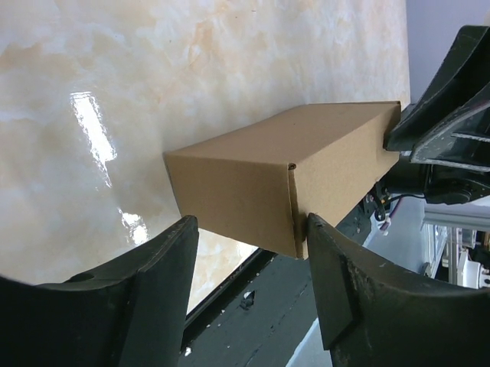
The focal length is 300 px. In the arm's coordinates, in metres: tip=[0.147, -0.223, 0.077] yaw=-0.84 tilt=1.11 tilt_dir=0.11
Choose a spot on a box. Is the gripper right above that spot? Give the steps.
Box: pixel (253, 181)
Spot straight below the gripper: (169, 210)
Offset right in the picture ≈ 0.000 m
Offset up in the picture ≈ 0.020 m
Picture right, in the arm's axes = (cos(yaw), sin(yaw)) = (cos(-0.84), sin(-0.84)) = (0.667, -0.745)
Picture up, in the arm's axes = (-sin(yaw), cos(yaw)) = (0.745, 0.667)
Move = offset right * picture right + offset up * picture up = 0.000 * (0.667, -0.745) + 0.020 * (0.745, 0.667) = (0.015, 0.013) m
Target = tip + move = (0.147, -0.223) + (0.015, 0.013) = (0.162, -0.210) m
Distance to move = sqrt(0.015^2 + 0.013^2) = 0.01985 m
Lined up (within 0.02 m)? 0.01985 < 0.02, so yes
